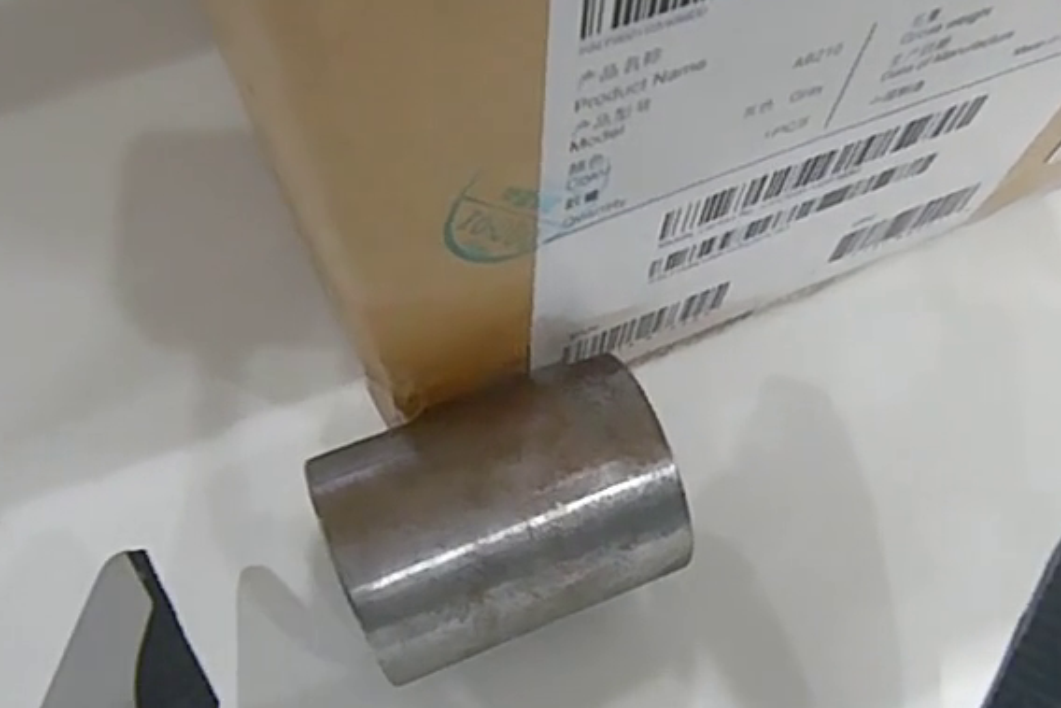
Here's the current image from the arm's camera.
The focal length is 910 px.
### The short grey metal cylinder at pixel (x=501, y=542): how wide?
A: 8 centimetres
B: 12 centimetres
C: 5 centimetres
C

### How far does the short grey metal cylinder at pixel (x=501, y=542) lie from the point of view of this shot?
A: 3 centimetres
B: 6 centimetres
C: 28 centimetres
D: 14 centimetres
D

